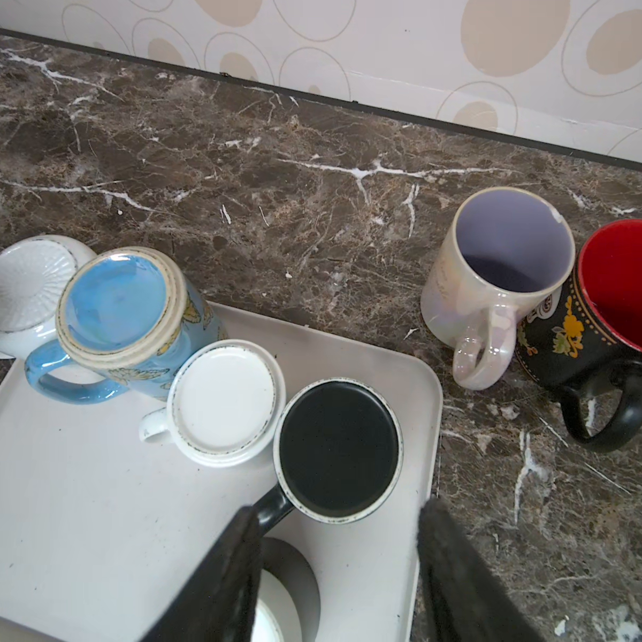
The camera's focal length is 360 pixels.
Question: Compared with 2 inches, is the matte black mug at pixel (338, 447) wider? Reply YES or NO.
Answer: YES.

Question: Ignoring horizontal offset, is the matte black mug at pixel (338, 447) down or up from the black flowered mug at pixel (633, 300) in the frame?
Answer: down

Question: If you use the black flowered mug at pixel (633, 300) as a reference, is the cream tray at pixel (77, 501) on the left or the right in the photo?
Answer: left

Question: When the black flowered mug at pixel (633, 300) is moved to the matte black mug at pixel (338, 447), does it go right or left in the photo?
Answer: left

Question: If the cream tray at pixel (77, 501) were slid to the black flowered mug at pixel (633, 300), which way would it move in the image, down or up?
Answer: up

